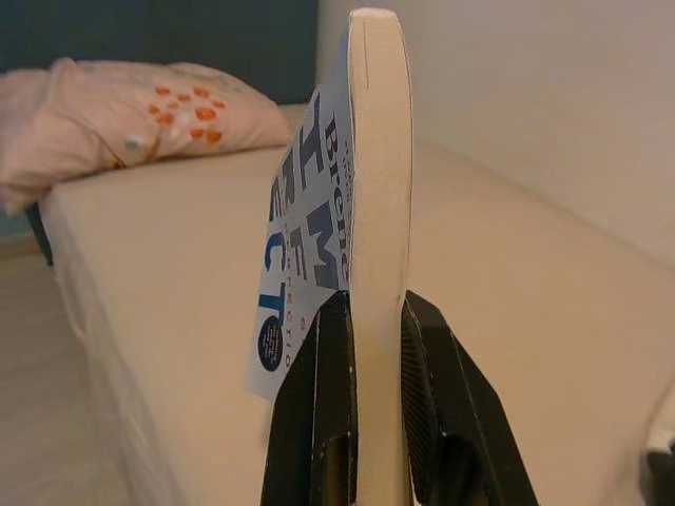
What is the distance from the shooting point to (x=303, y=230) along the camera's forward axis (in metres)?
0.16

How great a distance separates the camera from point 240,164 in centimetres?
88.6

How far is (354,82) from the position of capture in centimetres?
10.4

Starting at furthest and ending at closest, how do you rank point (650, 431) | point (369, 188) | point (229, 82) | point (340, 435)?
point (229, 82)
point (650, 431)
point (369, 188)
point (340, 435)

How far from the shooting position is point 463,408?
0.231 feet

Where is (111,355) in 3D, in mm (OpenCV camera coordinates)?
(-247, 116, 470)

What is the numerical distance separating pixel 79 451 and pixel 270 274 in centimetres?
83.4

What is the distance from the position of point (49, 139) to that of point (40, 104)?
3.14 inches

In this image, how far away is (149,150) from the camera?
85.9 centimetres

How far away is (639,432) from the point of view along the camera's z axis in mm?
434

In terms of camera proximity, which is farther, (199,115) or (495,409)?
(199,115)

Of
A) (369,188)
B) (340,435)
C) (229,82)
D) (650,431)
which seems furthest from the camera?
(229,82)

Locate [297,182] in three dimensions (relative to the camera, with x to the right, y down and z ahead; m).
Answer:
(-0.016, -0.025, 0.166)

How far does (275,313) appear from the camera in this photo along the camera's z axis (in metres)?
0.21

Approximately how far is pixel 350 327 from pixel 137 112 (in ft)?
2.94

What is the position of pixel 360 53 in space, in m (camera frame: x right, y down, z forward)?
(0.005, -0.048, 0.105)

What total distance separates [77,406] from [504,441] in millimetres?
1016

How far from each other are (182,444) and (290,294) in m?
0.26

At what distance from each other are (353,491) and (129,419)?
16.76 inches

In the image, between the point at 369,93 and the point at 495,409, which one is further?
the point at 369,93

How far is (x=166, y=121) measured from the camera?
85.9cm

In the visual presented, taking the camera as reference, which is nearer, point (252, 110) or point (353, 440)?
point (353, 440)

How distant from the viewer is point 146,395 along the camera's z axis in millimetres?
411
